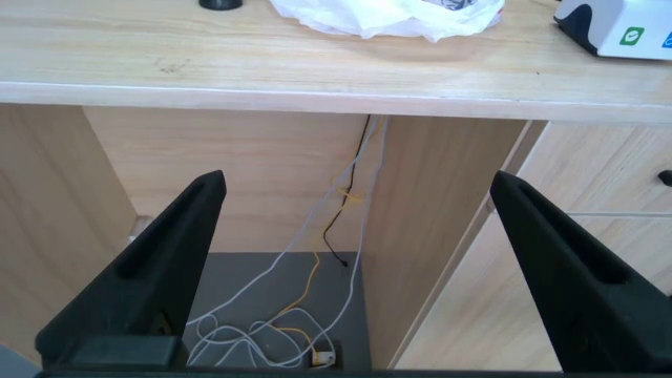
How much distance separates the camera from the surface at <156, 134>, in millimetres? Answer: approx. 877 mm
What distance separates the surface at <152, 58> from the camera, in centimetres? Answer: approx. 32.9 cm
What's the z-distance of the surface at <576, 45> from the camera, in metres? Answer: approx. 0.382 m
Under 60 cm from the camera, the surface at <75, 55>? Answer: yes
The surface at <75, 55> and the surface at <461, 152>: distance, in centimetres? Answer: approx. 46.1 cm
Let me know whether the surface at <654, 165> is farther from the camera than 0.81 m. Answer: no
